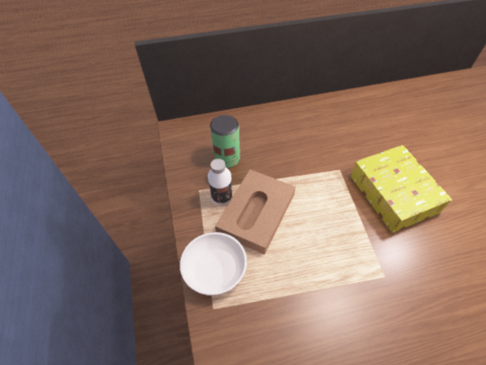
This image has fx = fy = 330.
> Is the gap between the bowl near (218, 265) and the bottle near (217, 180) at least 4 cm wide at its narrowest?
yes
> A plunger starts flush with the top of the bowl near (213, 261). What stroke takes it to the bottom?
3 cm
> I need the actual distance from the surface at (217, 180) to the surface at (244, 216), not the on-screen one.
11 cm
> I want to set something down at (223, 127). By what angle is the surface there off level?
0 deg
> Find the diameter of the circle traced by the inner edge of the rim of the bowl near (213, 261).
13 cm
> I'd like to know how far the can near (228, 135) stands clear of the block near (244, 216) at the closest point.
5 cm
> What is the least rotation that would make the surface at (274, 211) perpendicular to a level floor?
90 deg
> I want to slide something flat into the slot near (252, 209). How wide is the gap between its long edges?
4 cm
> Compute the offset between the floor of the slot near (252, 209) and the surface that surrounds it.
2 cm
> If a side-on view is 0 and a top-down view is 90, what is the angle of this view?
53 deg
